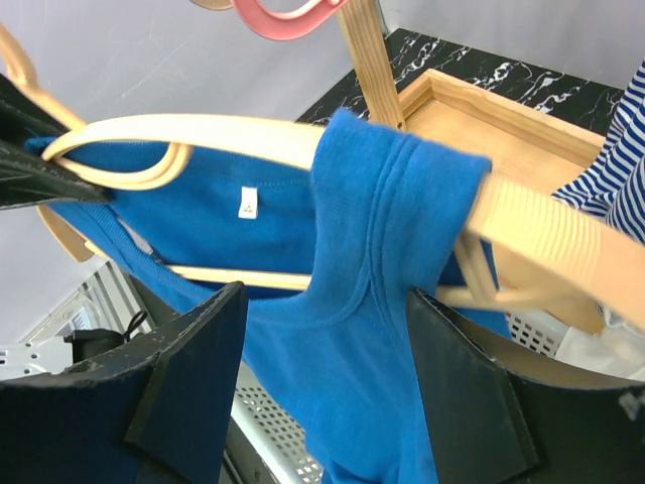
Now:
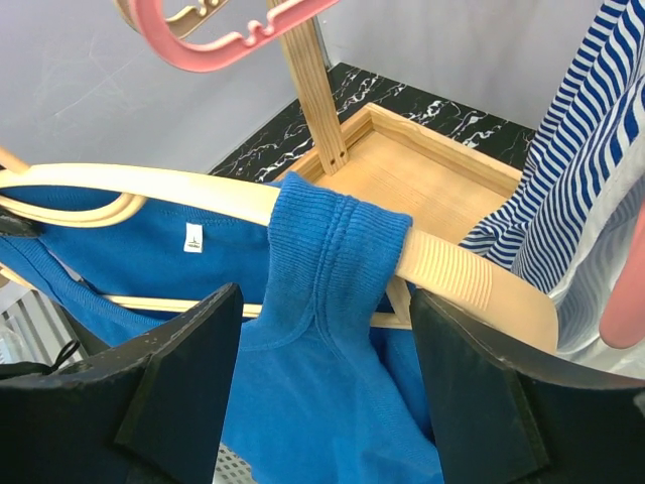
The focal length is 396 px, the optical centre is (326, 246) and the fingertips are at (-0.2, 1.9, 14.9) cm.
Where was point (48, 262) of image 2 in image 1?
[118, 230]
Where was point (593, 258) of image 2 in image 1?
out of view
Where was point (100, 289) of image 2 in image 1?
[165, 258]
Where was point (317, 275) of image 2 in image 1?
[370, 228]
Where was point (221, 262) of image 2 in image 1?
[279, 231]
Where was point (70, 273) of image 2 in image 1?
[136, 241]
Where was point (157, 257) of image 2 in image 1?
[217, 225]
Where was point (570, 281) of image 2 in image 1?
out of view
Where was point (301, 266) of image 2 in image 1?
[352, 216]
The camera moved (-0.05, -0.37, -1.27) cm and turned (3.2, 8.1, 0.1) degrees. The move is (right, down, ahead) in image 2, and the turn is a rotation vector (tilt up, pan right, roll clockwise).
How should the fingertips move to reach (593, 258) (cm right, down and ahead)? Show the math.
Same point in image 1: out of view, so can't triangulate
Depth ≈ 16.7 cm
Right of the camera = (x - centre x) × depth / focal length = (593 - 326) × 16.7 / 396 = 11.3 cm
Down from the camera = (y - centre y) × depth / focal length = (258 - 246) × 16.7 / 396 = 0.5 cm
From the fingertips = (right, down, depth) - fingertips = (11.3, 0.5, 16.7) - (-0.2, 1.9, 14.9) = (11.5, -1.4, 1.8) cm
Is that point where the fingertips would close? no
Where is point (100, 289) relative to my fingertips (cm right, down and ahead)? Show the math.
Same point in image 1: (165, 258)
Lens distortion: too large to triangulate
Depth ≈ 25.6 cm
Right of the camera ≈ -14.8 cm
Down from the camera ≈ 2.8 cm
From the fingertips = (right, down, depth) - fingertips = (-14.8, 2.8, 25.6) - (-0.2, 1.9, 14.9) = (-14.6, 0.9, 10.7) cm
Is that point where the fingertips would close? no
